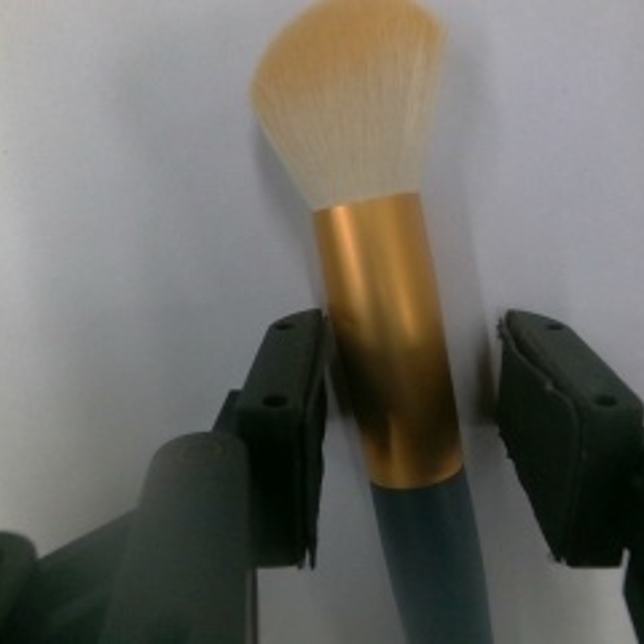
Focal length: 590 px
Input: what depth is the gold ferrule at (379, 280) at
A rough figure will do. Write numbers in words.
Output: Eight centimetres
Input: What's the end-to-end length of the gold ferrule at (379, 280)? A rough figure will do. Write numbers in words.
Output: Four centimetres
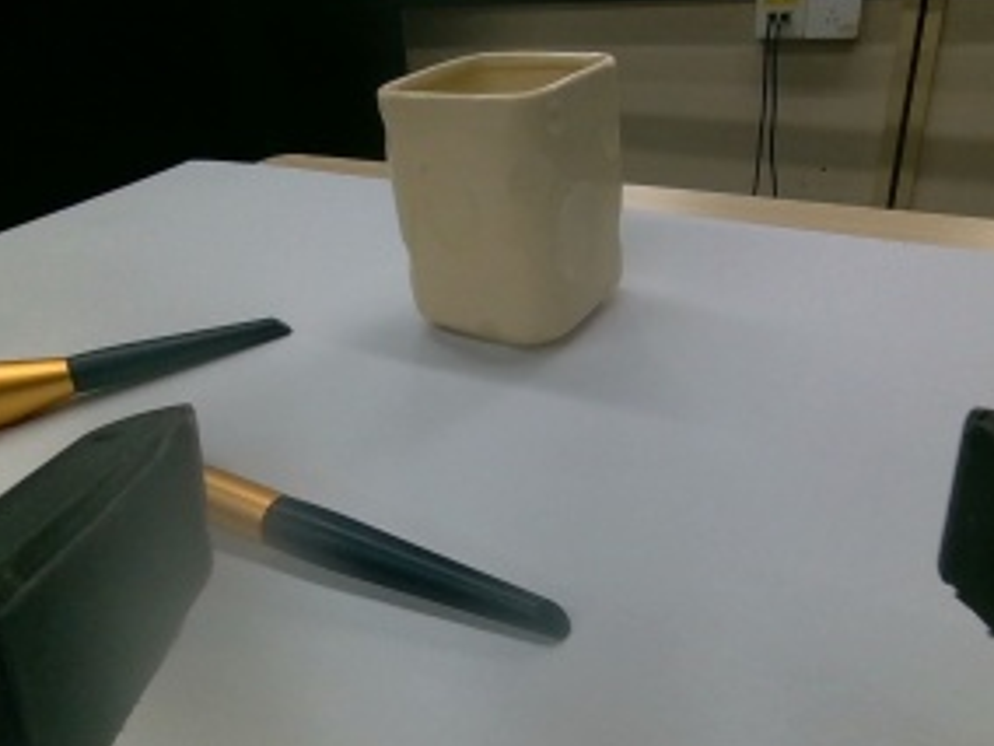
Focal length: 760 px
Input: what depth is the cup at (502, 117) at
A rough figure will do. Write numbers in words.
Output: Twenty-seven centimetres
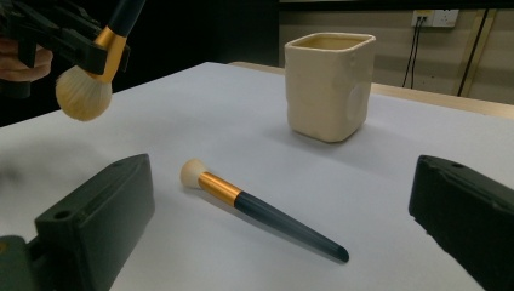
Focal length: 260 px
Input: what depth is the gold ferrule at (212, 184) at
A rough figure will do. Write numbers in words.
Output: Twenty-four centimetres
